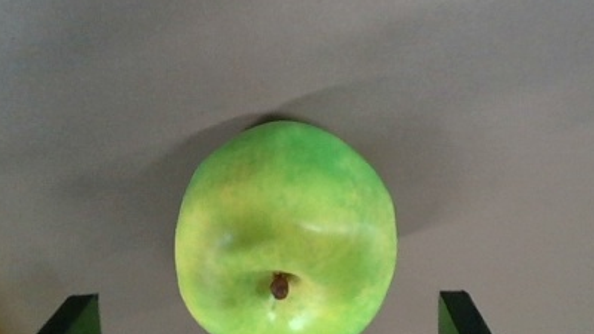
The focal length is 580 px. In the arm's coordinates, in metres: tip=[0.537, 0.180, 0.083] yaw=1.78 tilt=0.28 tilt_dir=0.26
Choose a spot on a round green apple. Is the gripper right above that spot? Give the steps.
Round green apple: at (285, 229)
Where the gripper would land: (271, 261)
Gap right in the image ≈ 0.004 m
Gap up in the image ≈ 0.010 m
Image right, in the arm's axes = (cos(yaw), sin(yaw)) = (cos(1.78), sin(1.78)) = (-0.208, 0.978)
Image up, in the arm's axes = (-sin(yaw), cos(yaw)) = (-0.978, -0.208)
Move = gap right × image right + gap up × image up = 0.004 × (-0.208, 0.978) + 0.010 × (-0.978, -0.208) = (-0.011, 0.002) m
Goal = tip + move = (0.537, 0.180) + (-0.011, 0.002) = (0.526, 0.182) m
Distance to move = √((-0.011)² + 0.002²) = 0.011 m
Lined up (within 0.02 m)? 0.011 < 0.02, so yes
